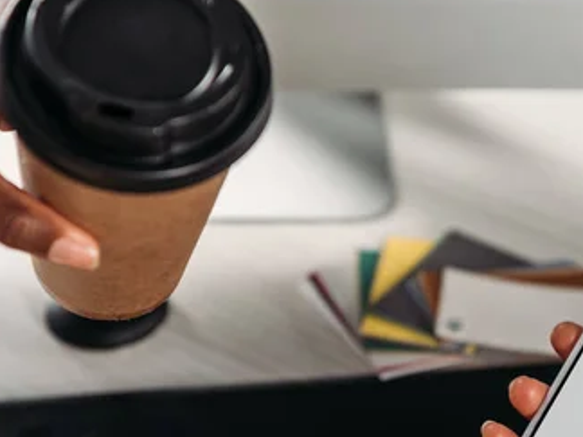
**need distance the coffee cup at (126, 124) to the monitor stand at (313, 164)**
0.383 metres

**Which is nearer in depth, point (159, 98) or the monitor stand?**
point (159, 98)

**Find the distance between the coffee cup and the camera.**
0.613 metres

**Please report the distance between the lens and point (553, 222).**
0.975 metres

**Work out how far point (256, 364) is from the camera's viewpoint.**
0.883 metres

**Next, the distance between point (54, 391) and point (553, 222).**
0.260 metres

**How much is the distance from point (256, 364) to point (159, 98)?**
0.281 metres

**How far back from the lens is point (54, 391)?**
0.861 metres

